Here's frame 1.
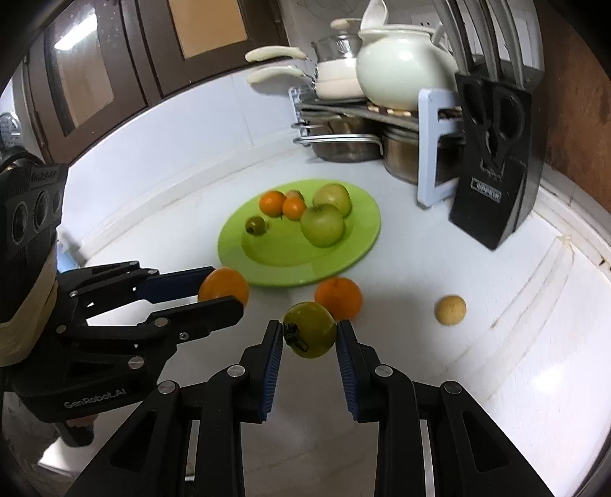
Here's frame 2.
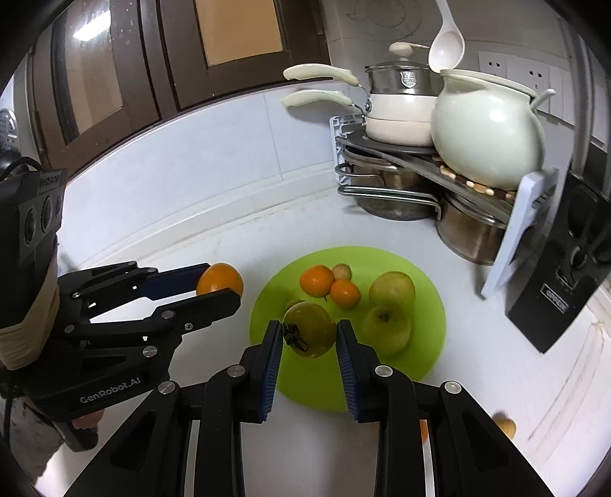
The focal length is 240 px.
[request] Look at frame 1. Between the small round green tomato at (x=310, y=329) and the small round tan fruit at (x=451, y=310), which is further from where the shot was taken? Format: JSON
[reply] {"result": "small round tan fruit"}
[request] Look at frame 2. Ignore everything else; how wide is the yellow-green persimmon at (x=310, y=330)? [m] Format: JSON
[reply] {"result_m": 0.029}
